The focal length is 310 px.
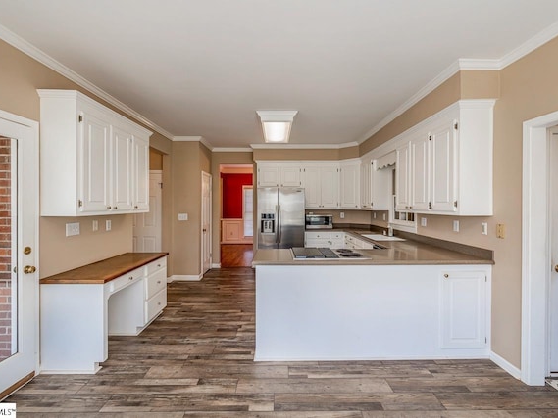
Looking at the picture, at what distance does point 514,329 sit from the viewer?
2.51m

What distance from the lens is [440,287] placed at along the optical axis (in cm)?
281

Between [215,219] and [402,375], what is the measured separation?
5.10m

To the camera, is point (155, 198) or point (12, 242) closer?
point (12, 242)

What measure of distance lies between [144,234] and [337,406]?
15.2 feet

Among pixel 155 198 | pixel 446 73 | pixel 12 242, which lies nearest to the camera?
pixel 12 242

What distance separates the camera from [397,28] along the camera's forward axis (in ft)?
7.16

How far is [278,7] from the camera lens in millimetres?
1954

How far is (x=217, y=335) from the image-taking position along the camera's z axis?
3.41 metres

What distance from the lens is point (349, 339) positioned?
2850mm

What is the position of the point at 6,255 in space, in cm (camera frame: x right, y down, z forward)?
(-203, 35, 237)

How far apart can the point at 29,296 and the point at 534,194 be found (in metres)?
4.02

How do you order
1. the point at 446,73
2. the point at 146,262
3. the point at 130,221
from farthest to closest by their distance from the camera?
the point at 130,221, the point at 146,262, the point at 446,73

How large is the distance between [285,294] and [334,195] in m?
3.64

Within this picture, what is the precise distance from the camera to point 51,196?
2.65 m

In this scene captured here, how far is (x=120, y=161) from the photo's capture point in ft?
10.9

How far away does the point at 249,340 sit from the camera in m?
3.28

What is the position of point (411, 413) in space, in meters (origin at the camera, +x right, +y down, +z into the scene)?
(0.90, 1.39, 2.11)

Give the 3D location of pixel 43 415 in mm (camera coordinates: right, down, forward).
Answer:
(-1582, 1392, 2130)

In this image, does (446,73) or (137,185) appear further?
(137,185)

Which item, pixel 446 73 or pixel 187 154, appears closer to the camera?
pixel 446 73

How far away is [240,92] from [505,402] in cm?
356

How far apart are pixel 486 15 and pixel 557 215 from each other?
5.52 feet
